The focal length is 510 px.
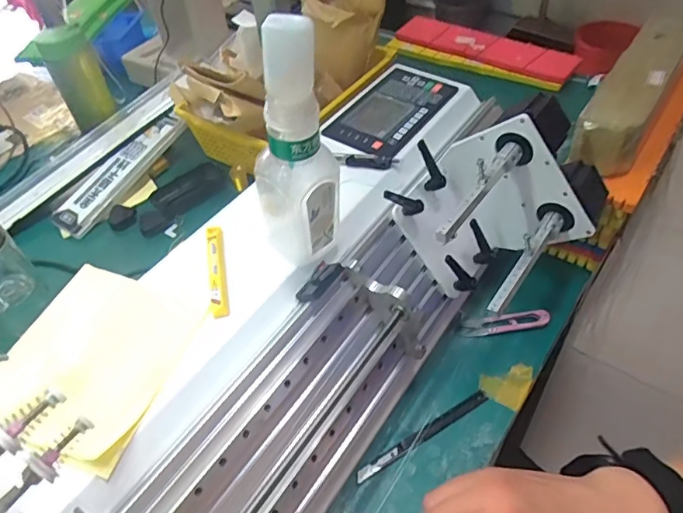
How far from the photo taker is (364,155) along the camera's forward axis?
54.4cm

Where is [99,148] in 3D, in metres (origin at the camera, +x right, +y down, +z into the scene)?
(-0.372, -0.166, 0.772)

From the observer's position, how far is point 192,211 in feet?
2.363

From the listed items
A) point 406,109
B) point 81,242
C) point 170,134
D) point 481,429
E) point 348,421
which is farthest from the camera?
point 170,134

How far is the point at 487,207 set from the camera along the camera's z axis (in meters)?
0.538

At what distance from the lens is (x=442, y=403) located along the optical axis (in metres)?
0.509

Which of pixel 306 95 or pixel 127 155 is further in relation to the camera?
pixel 127 155

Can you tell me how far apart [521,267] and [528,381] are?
0.419ft

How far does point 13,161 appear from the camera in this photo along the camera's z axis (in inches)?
33.06

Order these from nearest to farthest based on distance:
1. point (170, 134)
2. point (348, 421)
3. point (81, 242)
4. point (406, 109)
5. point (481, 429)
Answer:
point (348, 421) < point (481, 429) < point (406, 109) < point (81, 242) < point (170, 134)

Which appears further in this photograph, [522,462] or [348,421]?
[522,462]

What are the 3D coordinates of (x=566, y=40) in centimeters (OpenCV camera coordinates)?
(89.0, -85.6, 200.9)

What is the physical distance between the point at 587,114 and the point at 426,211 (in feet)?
0.608

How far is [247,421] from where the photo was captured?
0.386m

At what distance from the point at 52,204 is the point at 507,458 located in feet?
2.386

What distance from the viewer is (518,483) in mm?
345

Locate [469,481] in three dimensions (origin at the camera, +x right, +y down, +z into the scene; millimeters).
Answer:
(93, 162, 371)

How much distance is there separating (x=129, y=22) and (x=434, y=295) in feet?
2.953

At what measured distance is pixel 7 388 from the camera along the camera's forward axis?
15.39 inches

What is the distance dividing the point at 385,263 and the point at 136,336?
0.242 metres

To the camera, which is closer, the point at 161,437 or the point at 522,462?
the point at 161,437

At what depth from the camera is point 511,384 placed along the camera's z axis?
1.689 ft

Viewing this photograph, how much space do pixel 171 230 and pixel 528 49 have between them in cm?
67.1
